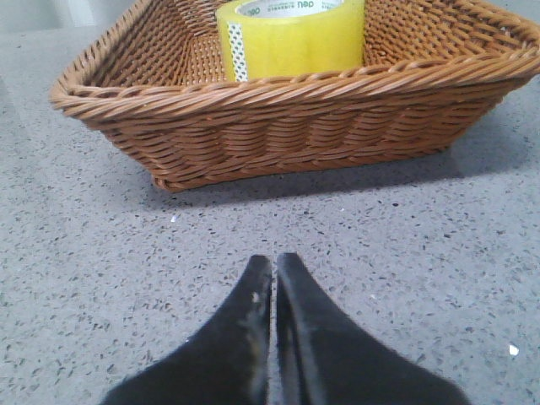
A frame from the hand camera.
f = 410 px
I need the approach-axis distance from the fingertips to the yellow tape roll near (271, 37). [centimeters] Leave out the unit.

19.2

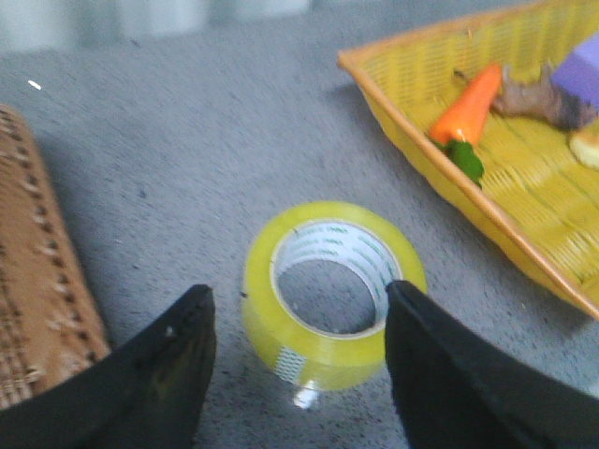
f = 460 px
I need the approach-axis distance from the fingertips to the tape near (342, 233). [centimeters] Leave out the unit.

19.0

